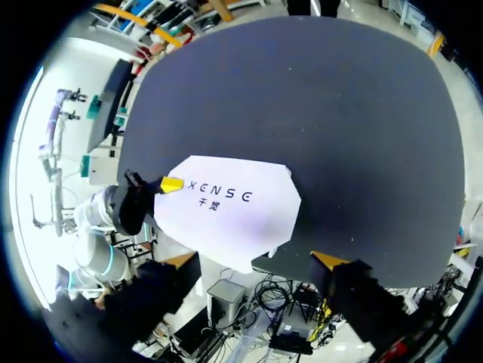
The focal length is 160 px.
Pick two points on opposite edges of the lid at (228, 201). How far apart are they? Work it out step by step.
Physical size ≈ 16.8 cm
Edge pixels: (206, 256), (246, 159)
Size in pixels = √((246 - 206)² + (256 - 159)²) = 105 px
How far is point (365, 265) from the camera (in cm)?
6.8
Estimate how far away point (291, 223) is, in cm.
20.6
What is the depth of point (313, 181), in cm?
25.0
